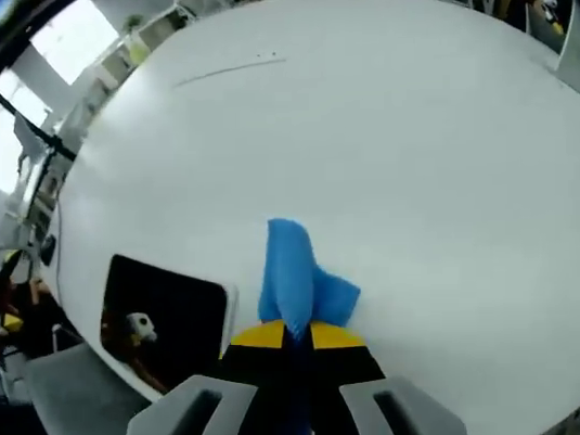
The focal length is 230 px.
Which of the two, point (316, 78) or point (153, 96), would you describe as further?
point (153, 96)

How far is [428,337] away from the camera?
15.5 cm

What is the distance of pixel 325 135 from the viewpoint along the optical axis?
25.9 centimetres

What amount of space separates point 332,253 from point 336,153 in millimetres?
112

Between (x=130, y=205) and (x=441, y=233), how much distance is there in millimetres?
424

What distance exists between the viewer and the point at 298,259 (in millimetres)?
119

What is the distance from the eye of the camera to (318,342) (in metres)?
0.084

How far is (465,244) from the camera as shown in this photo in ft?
0.575

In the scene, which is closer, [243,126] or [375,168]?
[375,168]

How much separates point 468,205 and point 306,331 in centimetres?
21.2

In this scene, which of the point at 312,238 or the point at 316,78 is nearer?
the point at 312,238

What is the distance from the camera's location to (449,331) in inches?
5.95

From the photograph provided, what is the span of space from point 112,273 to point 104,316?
0.233ft

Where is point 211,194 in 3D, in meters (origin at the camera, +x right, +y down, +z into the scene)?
(-0.094, -0.028, 0.266)

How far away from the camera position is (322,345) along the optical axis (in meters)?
0.081

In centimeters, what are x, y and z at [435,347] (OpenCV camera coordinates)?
(13.1, 11.6, 15.0)

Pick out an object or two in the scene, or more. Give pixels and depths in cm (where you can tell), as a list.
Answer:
- blue cleaning cloth (295, 278): 11.2 cm
- mirror (163, 318)

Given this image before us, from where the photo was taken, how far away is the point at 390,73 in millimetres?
282
